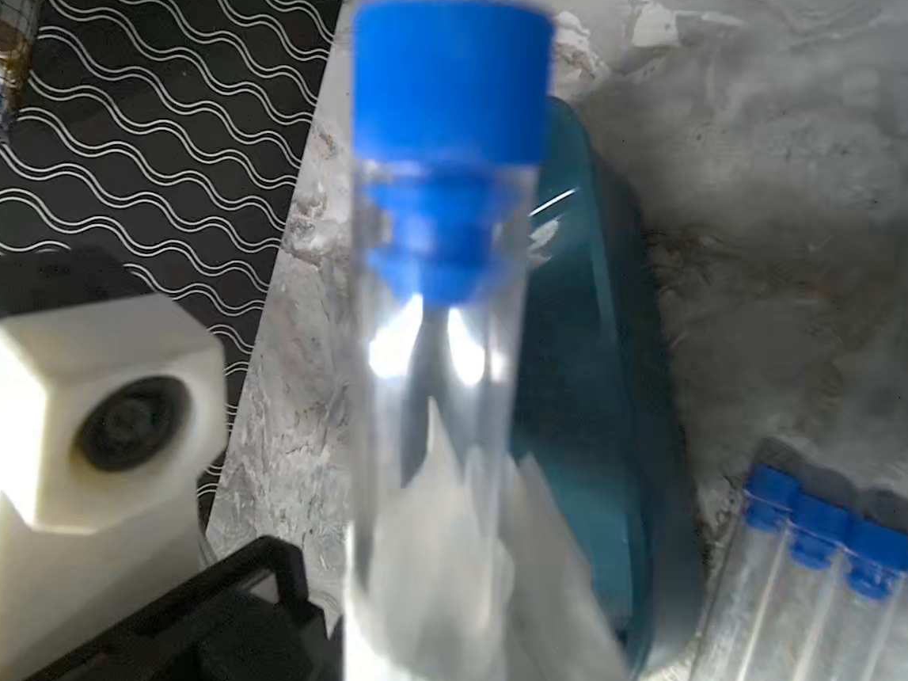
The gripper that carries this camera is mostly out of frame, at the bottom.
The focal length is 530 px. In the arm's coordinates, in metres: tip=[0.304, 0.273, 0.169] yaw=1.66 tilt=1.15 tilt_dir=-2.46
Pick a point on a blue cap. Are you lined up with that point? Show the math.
Blue cap: at (883, 551)
Going straight down, the gripper lands at: (771, 620)
Offset right in the image ≈ 0.040 m
Offset up in the image ≈ 0.019 m
Image right, in the arm's axes = (cos(yaw), sin(yaw)) = (cos(1.66), sin(1.66)) = (-0.089, 0.996)
Image up, in the arm's axes = (-sin(yaw), cos(yaw)) = (-0.996, -0.089)
Move = offset right · image right + offset up · image up = 0.040 · (-0.089, 0.996) + 0.019 · (-0.996, -0.089) = (-0.022, 0.038) m
Target = tip + move = (0.304, 0.273) + (-0.022, 0.038) = (0.282, 0.311) m
Distance to move = √((-0.022)² + 0.038²) = 0.044 m
Lined up (within 0.02 m)? 0.044 ≥ 0.02, so no
